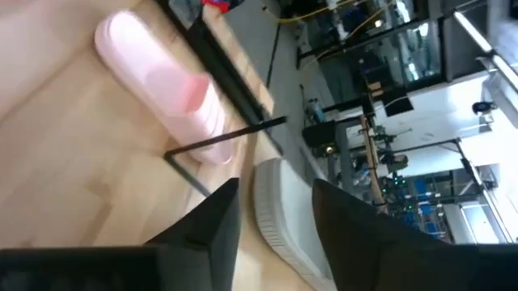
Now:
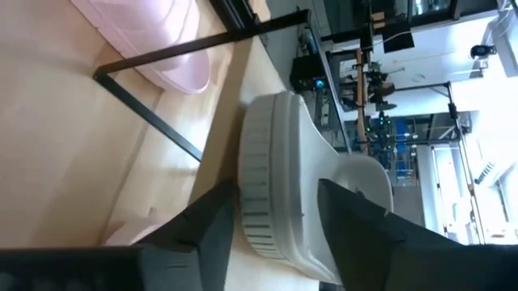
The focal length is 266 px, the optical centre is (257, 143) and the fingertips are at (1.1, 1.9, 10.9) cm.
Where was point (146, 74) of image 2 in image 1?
[192, 154]
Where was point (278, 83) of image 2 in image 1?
[274, 153]
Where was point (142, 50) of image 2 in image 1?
[192, 141]
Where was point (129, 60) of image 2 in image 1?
[183, 147]
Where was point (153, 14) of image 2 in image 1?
[199, 120]
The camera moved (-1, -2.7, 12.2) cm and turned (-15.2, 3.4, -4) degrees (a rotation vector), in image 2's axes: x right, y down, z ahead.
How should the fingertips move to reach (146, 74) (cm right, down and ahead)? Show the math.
Match in image 1: (192, 154)
Lens distortion: small
Corrected for the turn = (192, 154) rotated by (15.2, -3.4, 4) degrees = (175, 77)
Shift in x = 175 - 146 = 29 px
Pixels from centre = 175 - 257 = -82 px
Depth = (focal length × move right - pixels from centre × move ahead) / shift = (266 × (-1) - (-82) × 12.2) / 29 = (-266 - (-1000.4)) / 29 = 734.4 / 29 = 25.3 cm
Right of the camera = (x - centre x) × depth / focal length = (146 - 257) × 25.3 / 266 = -10.6 cm
Down from the camera = (y - centre y) × depth / focal length = (74 - 143) × 25.3 / 266 = -6.6 cm
Offset = (right, down, depth) - fingertips = (-10.6, -6.6, 25.3) - (1.1, 1.9, 10.9) = (-11.7, -8.5, 14.4) cm
If I closed now, would that point be between the fingertips? no
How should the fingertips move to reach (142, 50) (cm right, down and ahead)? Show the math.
Match in image 1: (192, 141)
Lens distortion: small
Corrected for the turn = (192, 141) rotated by (15.2, -3.4, 4) degrees = (175, 62)
Shift in x = 175 - 142 = 33 px
Pixels from centre = 175 - 257 = -82 px
Depth = (focal length × move right - pixels from centre × move ahead) / shift = (266 × (-1) - (-82) × 12.2) / 33 = (-266 - (-1000.4)) / 33 = 734.4 / 33 = 22.3 cm
Right of the camera ≈ -9.7 cm
Down from the camera ≈ -7.9 cm
Offset = (right, down, depth) - fingertips = (-9.7, -7.9, 22.3) - (1.1, 1.9, 10.9) = (-10.8, -9.8, 11.4) cm
If I closed now, would that point be between the fingertips? no
